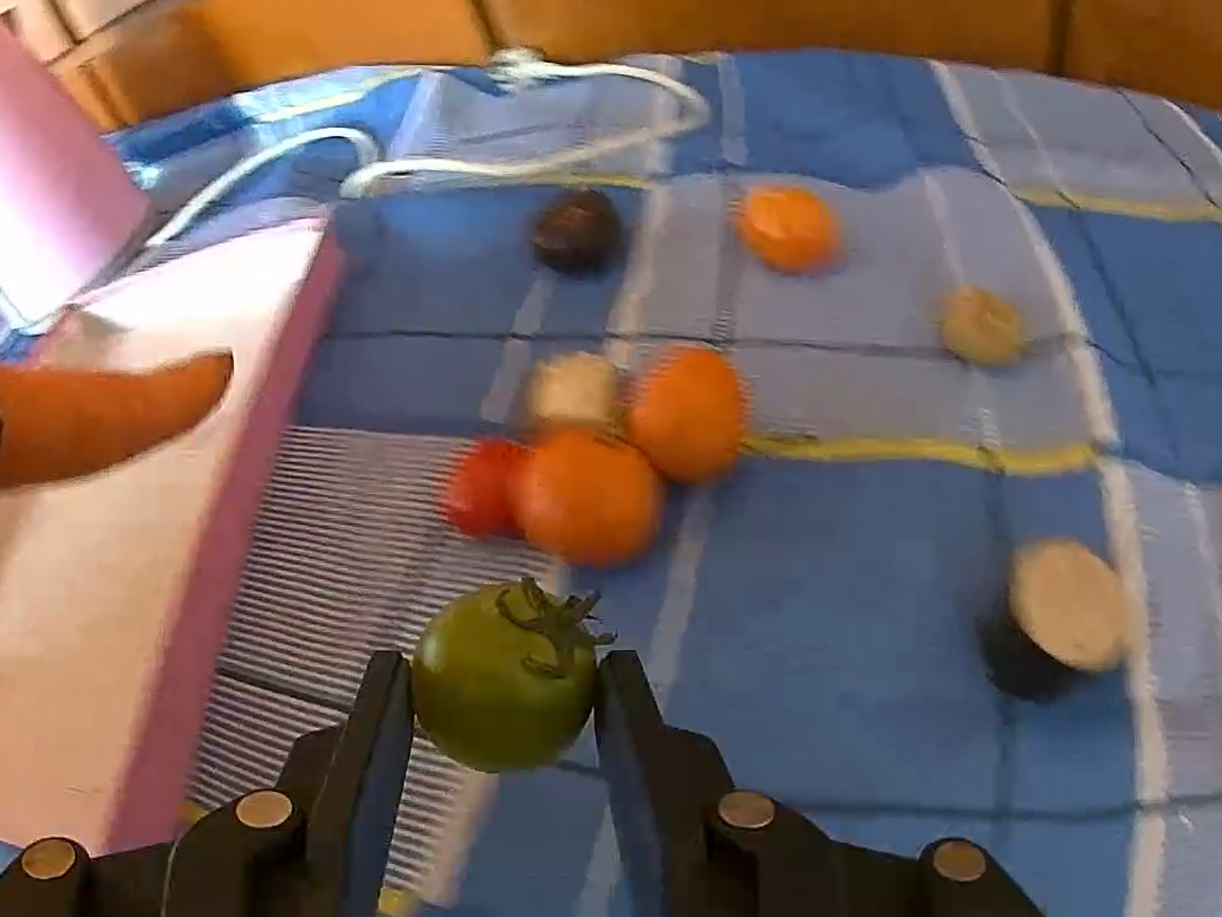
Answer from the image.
Cropping slivers off the image's upper edge, which object is lost sooner, the dark fruit at x=576, y=228 or the green tomato at x=502, y=677?
The dark fruit.
After turning the picture upside down, would the dark fruit at x=576, y=228 end up nearer the bottom edge than the green tomato at x=502, y=677?
Yes.
